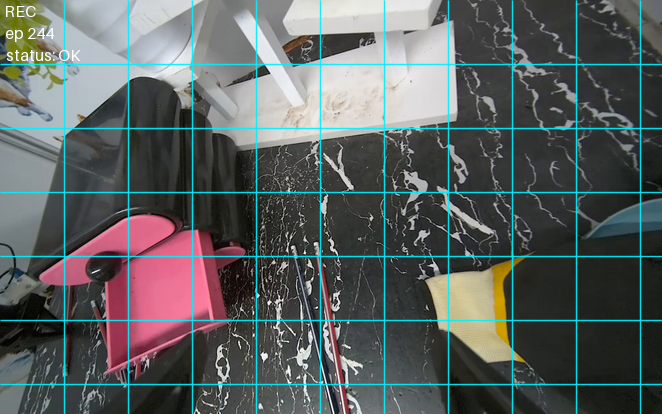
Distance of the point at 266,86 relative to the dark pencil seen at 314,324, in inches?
About 16.1 inches.
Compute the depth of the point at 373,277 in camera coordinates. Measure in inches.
Approximately 11.6 inches.
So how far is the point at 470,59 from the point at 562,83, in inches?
It's about 4.2 inches.
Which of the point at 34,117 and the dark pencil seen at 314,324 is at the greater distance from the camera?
The point at 34,117.
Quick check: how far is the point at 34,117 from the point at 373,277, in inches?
I get 35.4 inches.
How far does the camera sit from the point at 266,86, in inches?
Close to 18.4 inches.
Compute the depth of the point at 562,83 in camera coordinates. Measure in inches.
The point at 562,83 sits about 11.3 inches away.
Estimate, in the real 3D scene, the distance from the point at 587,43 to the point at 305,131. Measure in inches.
Close to 14.0 inches.
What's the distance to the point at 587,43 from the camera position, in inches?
Estimated at 11.5 inches.
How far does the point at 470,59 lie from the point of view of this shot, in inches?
Roughly 13.4 inches.
